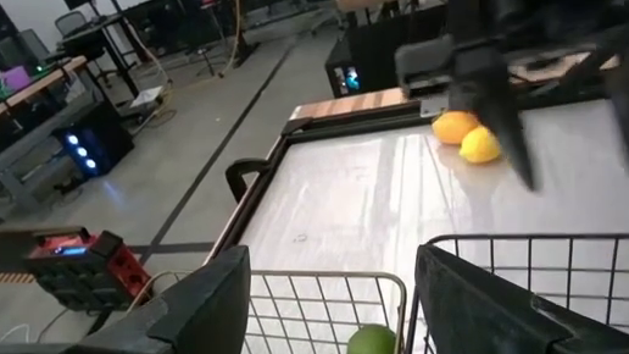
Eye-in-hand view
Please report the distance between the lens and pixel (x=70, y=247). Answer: around 172.2 cm
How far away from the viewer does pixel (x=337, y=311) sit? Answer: around 47.3 cm
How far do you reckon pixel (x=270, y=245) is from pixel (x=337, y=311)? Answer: around 17.8 cm
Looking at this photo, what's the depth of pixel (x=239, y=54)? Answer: around 510.4 cm
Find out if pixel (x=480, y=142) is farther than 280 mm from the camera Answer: yes
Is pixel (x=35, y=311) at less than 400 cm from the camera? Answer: yes
